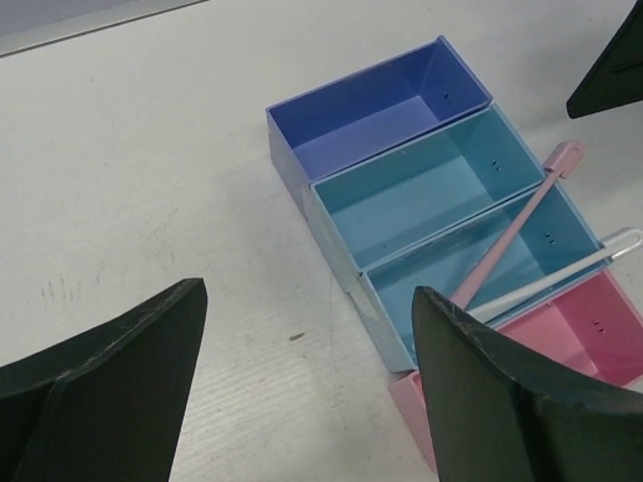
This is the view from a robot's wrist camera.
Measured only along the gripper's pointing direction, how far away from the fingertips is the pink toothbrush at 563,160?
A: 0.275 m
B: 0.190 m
B: 0.190 m
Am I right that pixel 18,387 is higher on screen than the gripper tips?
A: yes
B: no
B: no
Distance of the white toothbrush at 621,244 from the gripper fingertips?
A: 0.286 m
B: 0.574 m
A: 0.286 m
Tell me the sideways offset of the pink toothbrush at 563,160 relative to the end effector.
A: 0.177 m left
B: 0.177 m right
B: 0.177 m right
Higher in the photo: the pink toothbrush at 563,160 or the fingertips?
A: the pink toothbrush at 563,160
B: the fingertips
A: the pink toothbrush at 563,160
